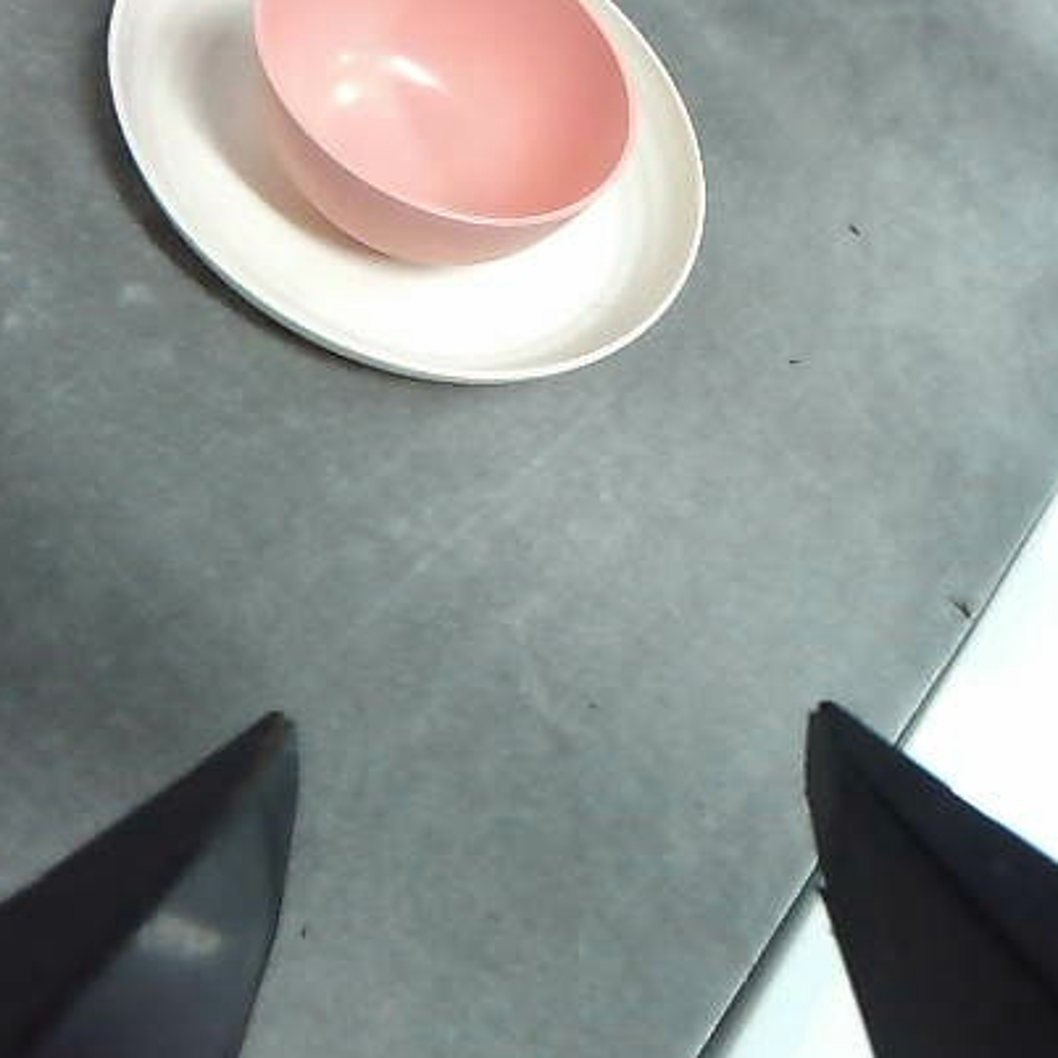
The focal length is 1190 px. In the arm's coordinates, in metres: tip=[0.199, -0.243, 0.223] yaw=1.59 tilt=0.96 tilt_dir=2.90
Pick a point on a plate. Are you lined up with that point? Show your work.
Plate: pixel (564, 298)
Where the gripper would land if it went straight down: (272, 1009)
Offset right in the image ≈ 0.068 m
Offset up in the image ≈ 0.218 m
Image right, in the arm's axes = (cos(yaw), sin(yaw)) = (cos(1.59), sin(1.59)) = (-0.019, 1.000)
Image up, in the arm's axes = (-sin(yaw), cos(yaw)) = (-1.000, -0.019)
Move = offset right × image right + offset up × image up = 0.068 × (-0.019, 1.000) + 0.218 × (-1.000, -0.019) = (-0.219, 0.064) m
New position = tip + move = (0.199, -0.243) + (-0.219, 0.064) = (-0.020, -0.179) m
Length of the move = √((-0.219)² + 0.064²) = 0.228 m
Lined up (within 0.02 m)? 0.228 ≥ 0.02, so no
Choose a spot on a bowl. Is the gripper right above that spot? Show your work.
Bowl: pixel (446, 75)
Where the gripper would land if it went straight down: (272, 1009)
Offset right in the image ≈ 0.020 m
Offset up in the image ≈ 0.295 m
Image right, in the arm's axes = (cos(yaw), sin(yaw)) = (cos(1.59), sin(1.59)) = (-0.019, 1.000)
Image up, in the arm's axes = (-sin(yaw), cos(yaw)) = (-1.000, -0.019)
Move = offset right × image right + offset up × image up = 0.020 × (-0.019, 1.000) + 0.295 × (-1.000, -0.019) = (-0.295, 0.014) m
New position = tip + move = (0.199, -0.243) + (-0.295, 0.014) = (-0.096, -0.229) m
Length of the move = √((-0.295)² + 0.014²) = 0.295 m
Lined up (within 0.02 m)? 0.295 ≥ 0.02, so no
